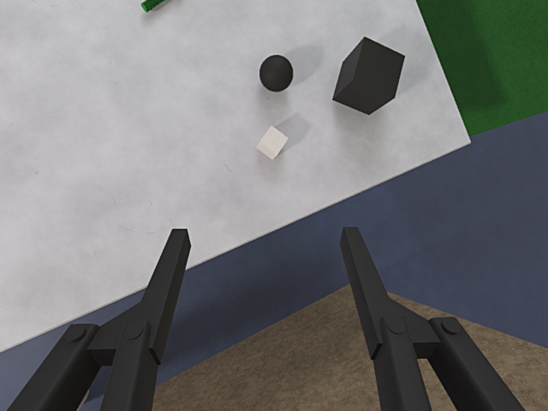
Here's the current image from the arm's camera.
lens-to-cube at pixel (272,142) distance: 0.34 m
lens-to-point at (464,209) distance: 1.16 m
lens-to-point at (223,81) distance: 0.35 m
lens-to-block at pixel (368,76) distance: 0.34 m
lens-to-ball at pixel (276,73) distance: 0.33 m
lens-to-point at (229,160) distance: 0.35 m
